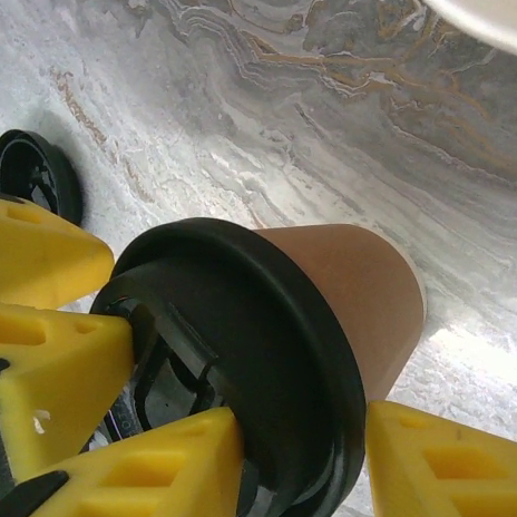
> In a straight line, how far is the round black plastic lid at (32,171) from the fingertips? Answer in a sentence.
The fingertips are 0.310 metres from the round black plastic lid at (32,171).
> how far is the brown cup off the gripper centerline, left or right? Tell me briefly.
0.018 metres right to line up with the brown cup.
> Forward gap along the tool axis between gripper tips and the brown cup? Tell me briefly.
0.045 metres.
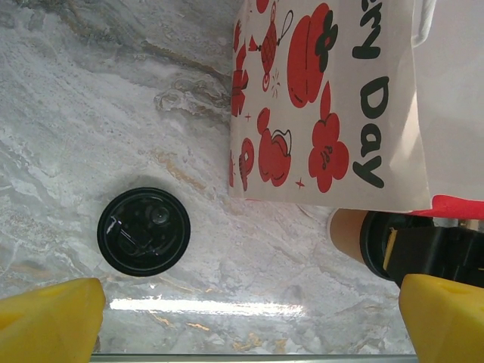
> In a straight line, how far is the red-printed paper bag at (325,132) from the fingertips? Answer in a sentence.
The fingertips are 0.082 metres from the red-printed paper bag at (325,132).
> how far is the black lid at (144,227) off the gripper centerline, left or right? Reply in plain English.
0.112 metres left to line up with the black lid at (144,227).
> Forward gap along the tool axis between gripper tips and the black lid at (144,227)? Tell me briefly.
0.193 metres.
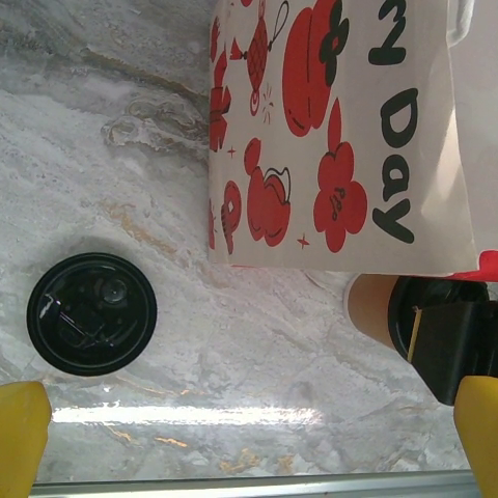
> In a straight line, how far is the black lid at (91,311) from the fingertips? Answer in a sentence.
The fingertips are 0.248 metres from the black lid at (91,311).
